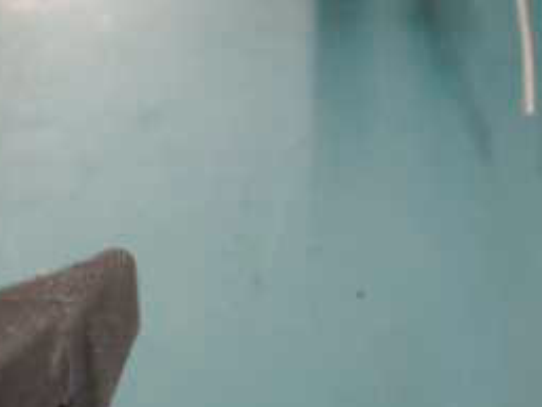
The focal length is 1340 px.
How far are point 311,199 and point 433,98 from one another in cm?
5.1

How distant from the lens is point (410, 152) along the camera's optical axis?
364mm

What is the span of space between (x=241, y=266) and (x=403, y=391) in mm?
53

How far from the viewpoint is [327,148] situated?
364 mm

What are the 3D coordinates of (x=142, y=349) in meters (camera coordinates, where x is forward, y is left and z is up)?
(0.323, 0.031, -0.035)

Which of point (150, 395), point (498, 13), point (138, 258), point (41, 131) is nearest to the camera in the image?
point (150, 395)

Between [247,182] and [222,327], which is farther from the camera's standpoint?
[247,182]

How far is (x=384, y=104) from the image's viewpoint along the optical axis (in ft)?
1.230

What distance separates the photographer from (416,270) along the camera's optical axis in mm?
339

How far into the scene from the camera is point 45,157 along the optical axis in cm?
36.1

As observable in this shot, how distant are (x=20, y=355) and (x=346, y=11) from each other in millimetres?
286

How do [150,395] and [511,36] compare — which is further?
[511,36]

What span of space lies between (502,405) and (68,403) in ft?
0.634

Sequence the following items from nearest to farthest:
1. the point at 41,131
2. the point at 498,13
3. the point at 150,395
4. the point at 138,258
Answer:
the point at 150,395 < the point at 138,258 < the point at 41,131 < the point at 498,13

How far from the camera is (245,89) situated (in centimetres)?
37.8

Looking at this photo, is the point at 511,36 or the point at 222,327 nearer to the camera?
the point at 222,327

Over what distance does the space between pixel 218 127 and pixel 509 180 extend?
3.16 inches

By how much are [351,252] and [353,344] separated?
2.8 cm

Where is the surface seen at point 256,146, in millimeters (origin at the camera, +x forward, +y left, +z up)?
(364, 4, 15)

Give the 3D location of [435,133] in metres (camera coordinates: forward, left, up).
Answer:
(0.368, -0.045, 0.019)

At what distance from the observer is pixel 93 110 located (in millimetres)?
372

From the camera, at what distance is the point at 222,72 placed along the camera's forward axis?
382mm

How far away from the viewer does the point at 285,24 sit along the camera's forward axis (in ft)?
1.295
